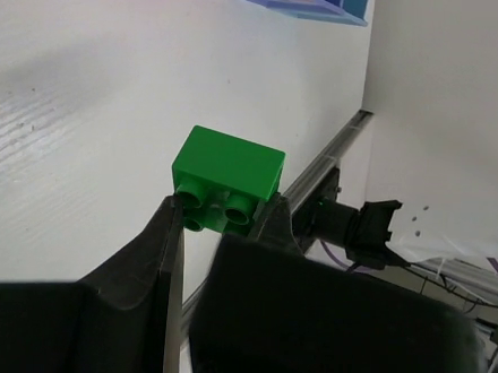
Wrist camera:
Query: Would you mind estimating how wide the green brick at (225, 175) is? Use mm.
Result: The width across the green brick at (225, 175) works out to 31 millimetres.
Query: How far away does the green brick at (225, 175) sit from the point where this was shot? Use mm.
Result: The green brick at (225, 175) has a depth from the camera of 138 millimetres.
